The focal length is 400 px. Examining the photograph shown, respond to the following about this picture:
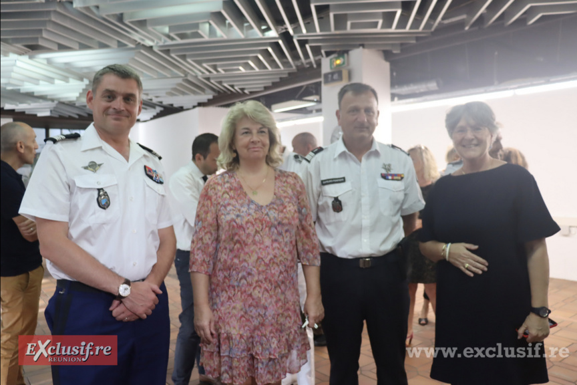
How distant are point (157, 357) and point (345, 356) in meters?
0.94

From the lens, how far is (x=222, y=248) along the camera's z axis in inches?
66.2

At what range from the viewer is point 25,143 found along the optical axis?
109 inches

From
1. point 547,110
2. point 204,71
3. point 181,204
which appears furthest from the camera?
point 204,71

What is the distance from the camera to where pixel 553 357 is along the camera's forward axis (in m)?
3.23

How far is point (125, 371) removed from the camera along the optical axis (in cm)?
156

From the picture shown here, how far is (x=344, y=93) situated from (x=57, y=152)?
4.62 ft

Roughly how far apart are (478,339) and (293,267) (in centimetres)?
88

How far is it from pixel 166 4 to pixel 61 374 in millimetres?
3661

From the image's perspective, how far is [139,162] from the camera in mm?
1721

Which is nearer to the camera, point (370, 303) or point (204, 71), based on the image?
point (370, 303)

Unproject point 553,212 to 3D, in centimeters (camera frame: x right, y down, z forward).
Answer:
(364, 28, 550)

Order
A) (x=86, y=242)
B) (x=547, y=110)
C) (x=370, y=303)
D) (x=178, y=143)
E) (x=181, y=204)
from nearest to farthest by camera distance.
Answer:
(x=86, y=242)
(x=370, y=303)
(x=181, y=204)
(x=547, y=110)
(x=178, y=143)

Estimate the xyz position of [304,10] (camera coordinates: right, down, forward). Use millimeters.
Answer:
(188, -2178, 4789)

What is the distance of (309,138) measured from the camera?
14.4ft

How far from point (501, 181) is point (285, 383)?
185 centimetres

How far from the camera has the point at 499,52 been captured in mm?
4953

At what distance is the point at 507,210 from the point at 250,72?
5.31 metres

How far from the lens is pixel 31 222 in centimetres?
250

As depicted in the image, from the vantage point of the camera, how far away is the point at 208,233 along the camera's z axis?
1686 mm

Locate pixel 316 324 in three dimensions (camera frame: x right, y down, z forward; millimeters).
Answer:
(126, 599, 1818)

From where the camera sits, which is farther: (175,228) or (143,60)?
(143,60)

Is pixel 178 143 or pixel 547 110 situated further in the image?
pixel 178 143
